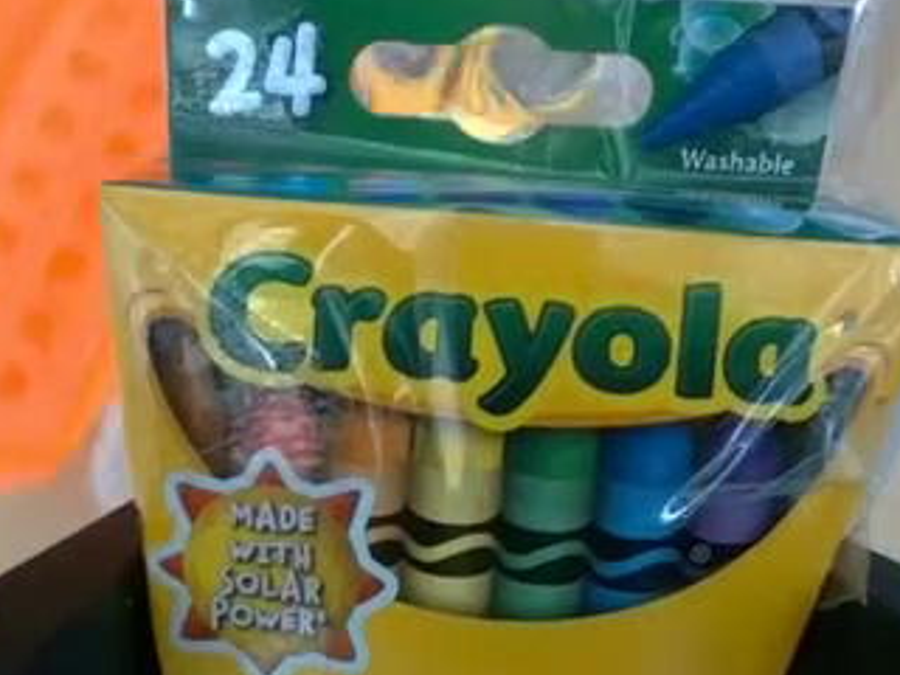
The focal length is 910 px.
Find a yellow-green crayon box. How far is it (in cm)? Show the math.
Pixel: (513, 397)
Edges: (125, 424), (895, 424)
Span in pixels = 895 - 125 = 770 px
Actual span: about 6.3 cm
Distance = focal length * actual span / span in pixels = 910 * 6.3 / 770 = 7.4 cm
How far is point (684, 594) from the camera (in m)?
0.075
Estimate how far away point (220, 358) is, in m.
0.072
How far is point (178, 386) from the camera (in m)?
0.073
